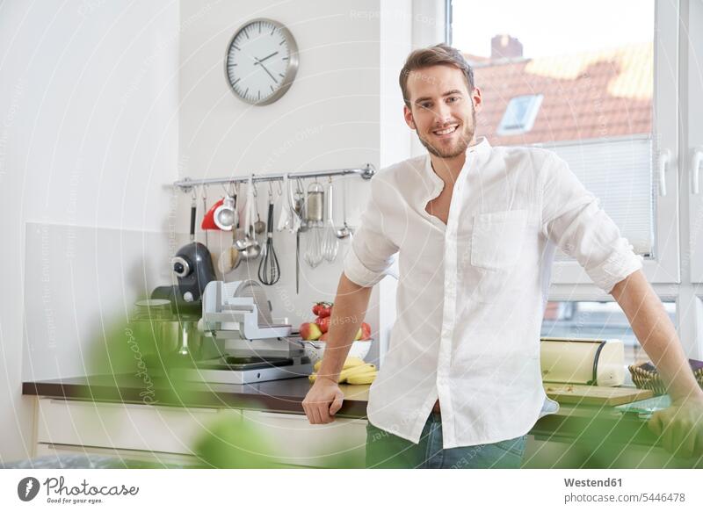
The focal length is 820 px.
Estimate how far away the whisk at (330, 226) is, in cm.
179.7
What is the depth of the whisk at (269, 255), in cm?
186.4
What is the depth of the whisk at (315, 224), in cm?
180.9
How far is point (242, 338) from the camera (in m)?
1.659
